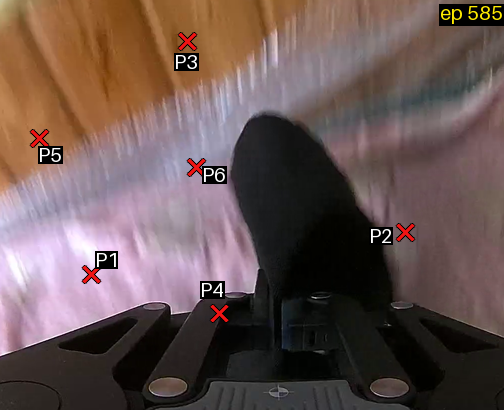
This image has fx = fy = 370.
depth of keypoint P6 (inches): 13
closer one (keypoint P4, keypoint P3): keypoint P4
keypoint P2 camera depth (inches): 11
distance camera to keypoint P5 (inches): 11
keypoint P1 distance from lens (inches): 12
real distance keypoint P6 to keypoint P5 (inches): 6
